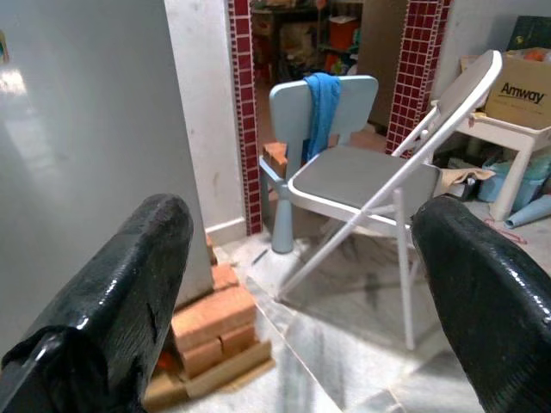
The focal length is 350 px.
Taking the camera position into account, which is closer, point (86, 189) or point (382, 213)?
point (86, 189)

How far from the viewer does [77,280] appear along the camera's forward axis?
60 mm

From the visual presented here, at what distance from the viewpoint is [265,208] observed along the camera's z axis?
4.677 ft

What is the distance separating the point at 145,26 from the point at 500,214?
155.3 cm

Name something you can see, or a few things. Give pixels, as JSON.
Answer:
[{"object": "folding chair", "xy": [361, 185]}]

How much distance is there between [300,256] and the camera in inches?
52.31

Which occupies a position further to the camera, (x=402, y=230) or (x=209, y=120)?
(x=209, y=120)

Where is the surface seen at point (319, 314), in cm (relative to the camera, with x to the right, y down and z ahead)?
(14.0, 34.9, 109.4)

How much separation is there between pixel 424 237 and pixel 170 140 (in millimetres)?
650

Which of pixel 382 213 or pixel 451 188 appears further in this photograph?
pixel 451 188

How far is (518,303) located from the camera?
0.061 metres

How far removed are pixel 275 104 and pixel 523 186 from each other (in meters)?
1.179

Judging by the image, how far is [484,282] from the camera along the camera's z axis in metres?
0.069

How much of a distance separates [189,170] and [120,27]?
0.952 feet

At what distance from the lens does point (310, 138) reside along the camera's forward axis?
1.129m

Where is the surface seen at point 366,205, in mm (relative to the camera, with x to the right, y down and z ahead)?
(216, 2, 824)

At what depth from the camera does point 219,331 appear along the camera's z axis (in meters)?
0.871

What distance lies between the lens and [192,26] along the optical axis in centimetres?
100.4
